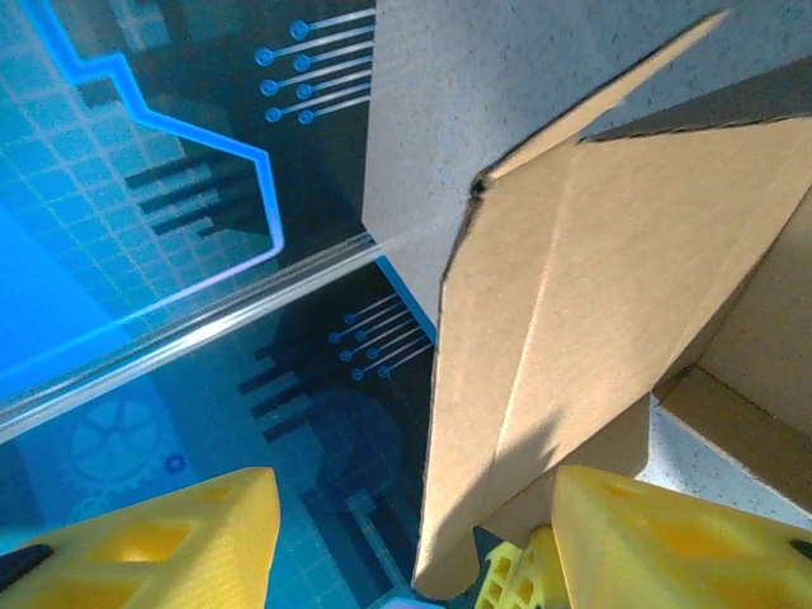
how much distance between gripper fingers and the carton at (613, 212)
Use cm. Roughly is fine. 8
